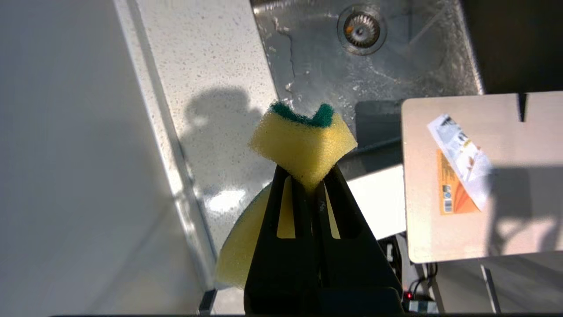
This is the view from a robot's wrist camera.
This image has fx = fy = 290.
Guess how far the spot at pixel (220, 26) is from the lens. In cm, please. Relative to the camera, the spot at pixel (220, 26) sits at a depth of 39.8cm.
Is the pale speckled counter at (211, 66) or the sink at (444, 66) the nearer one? For the pale speckled counter at (211, 66) versus the sink at (444, 66), closer to the camera is the pale speckled counter.
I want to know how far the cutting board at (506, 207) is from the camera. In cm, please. Seen from the camera, the cutting board at (506, 207) lies at a depth of 44.3cm.
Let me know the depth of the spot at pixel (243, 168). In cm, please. The spot at pixel (243, 168) has a depth from the camera of 40.2cm.
